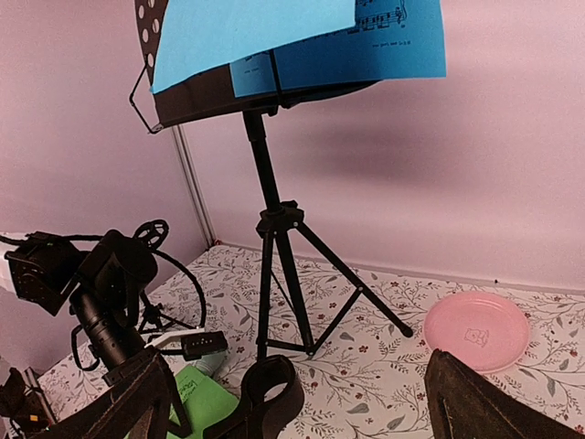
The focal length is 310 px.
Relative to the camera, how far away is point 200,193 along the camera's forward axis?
1001mm

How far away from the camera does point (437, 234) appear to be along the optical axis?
0.622 metres

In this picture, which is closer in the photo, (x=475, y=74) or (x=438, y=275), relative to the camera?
(x=475, y=74)

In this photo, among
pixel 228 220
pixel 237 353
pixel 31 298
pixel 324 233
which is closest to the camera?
pixel 31 298

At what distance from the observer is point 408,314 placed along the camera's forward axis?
56.3cm

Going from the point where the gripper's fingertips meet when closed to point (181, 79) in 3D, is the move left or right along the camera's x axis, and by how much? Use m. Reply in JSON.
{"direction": "left", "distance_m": 0.078}

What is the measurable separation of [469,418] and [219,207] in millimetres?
954

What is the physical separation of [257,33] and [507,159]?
540 millimetres

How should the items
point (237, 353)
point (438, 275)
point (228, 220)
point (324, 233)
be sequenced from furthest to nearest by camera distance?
point (228, 220), point (324, 233), point (438, 275), point (237, 353)

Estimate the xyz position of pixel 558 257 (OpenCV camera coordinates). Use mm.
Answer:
(546, 82, 480)

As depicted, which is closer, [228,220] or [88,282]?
[88,282]

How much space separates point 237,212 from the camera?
3.090ft

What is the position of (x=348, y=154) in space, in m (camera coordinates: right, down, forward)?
(0.119, -0.137, 0.659)

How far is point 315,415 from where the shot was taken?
406 millimetres

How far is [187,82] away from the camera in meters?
0.361

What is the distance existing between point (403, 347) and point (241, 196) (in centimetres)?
60.6

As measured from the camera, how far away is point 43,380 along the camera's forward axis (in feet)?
1.663

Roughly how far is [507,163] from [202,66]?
0.550 metres

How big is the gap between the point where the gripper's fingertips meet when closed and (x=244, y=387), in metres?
0.153

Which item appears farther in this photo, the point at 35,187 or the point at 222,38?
the point at 35,187

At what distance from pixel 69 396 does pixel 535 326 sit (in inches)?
37.16

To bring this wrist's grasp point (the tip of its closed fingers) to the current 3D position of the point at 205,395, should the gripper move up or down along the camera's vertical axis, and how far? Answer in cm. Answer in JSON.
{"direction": "down", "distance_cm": 15.2}

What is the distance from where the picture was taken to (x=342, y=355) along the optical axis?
510 mm

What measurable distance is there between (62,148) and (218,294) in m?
0.560

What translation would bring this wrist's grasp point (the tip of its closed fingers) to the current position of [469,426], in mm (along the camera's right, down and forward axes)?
(50, 9, -27)

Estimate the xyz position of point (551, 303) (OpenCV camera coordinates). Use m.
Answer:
(0.515, 0.171, 0.458)

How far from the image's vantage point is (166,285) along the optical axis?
0.831 meters
